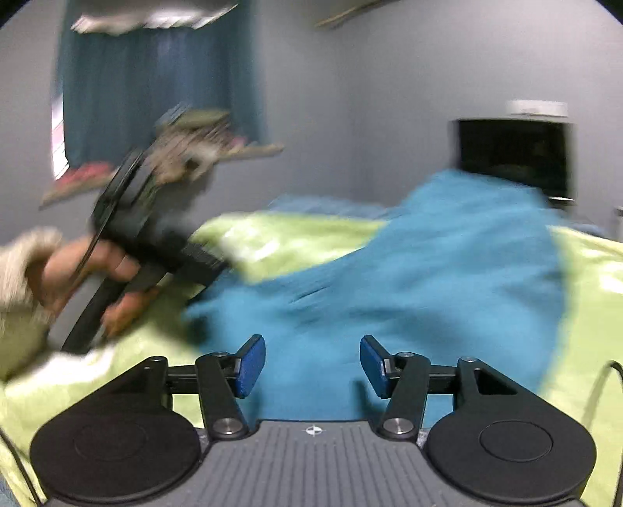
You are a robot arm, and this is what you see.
> Is the blue curtain seen at x=155, y=78 at a shallower depth than the spot at pixel x=446, y=132? Format: JSON
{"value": true}
> Depth reading at the spot at pixel x=416, y=410, in feet? Format: JSON
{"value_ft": 0.2}
> How far off is the spot at pixel x=290, y=90 from whoever took this picture, in feet? Format: JSON
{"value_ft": 6.3}
> Determine whether the spot at pixel x=218, y=201 or the spot at pixel x=472, y=442 is closer to the camera. Format: JSON
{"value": "spot at pixel x=472, y=442"}
